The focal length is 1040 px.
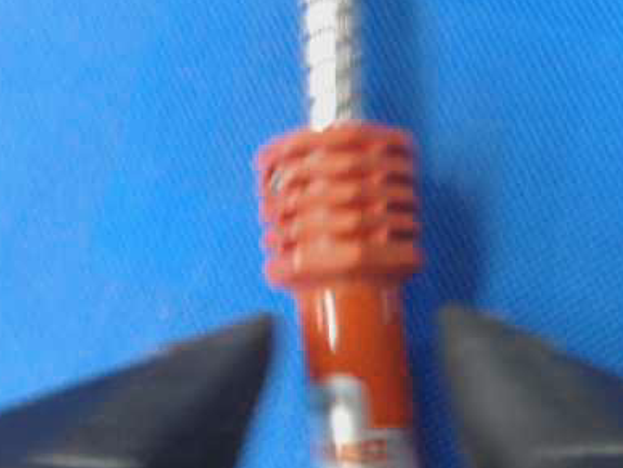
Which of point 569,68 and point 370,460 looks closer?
point 370,460

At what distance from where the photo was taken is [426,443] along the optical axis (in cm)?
16.7

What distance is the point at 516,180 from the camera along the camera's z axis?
0.168 m

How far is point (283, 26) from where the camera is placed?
7.10 inches

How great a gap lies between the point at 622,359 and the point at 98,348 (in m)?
0.086

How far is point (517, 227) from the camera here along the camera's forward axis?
16.7cm

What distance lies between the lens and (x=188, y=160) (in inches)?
7.07

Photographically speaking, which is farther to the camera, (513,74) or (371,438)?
(513,74)

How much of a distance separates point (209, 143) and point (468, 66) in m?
0.045

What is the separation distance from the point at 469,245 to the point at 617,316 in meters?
0.026

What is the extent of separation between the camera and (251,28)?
0.181 meters

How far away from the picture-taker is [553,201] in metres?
0.166

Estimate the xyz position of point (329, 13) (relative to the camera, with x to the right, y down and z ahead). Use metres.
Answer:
(0.003, -0.033, 0.160)

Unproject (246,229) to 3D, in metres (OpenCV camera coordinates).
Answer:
(-0.011, -0.001, 0.175)

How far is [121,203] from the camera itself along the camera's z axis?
7.11 inches

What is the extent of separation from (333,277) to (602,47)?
6.2cm

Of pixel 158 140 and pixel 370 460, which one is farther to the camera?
pixel 158 140

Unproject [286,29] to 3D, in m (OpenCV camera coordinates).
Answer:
(-0.004, -0.035, 0.180)

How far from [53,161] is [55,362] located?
0.035 metres

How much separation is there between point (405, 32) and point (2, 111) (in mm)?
72

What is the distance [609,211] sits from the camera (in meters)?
0.164
